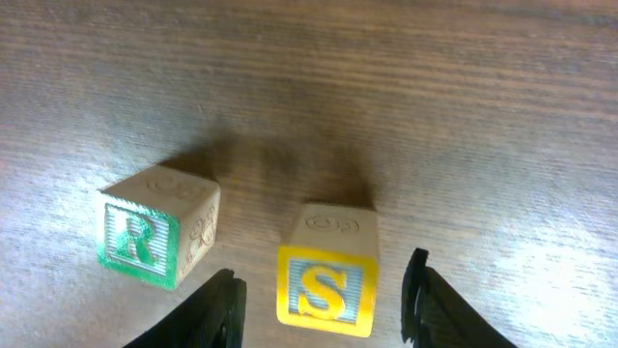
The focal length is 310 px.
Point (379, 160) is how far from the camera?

11.0 cm.

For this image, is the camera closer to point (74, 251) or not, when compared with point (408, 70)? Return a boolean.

False

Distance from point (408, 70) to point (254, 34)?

5.1 cm.

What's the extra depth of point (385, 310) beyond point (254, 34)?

2.8 cm.

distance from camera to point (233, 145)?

11.8 cm.

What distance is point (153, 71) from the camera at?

11.4 cm.

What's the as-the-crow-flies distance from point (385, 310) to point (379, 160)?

6.6 cm.

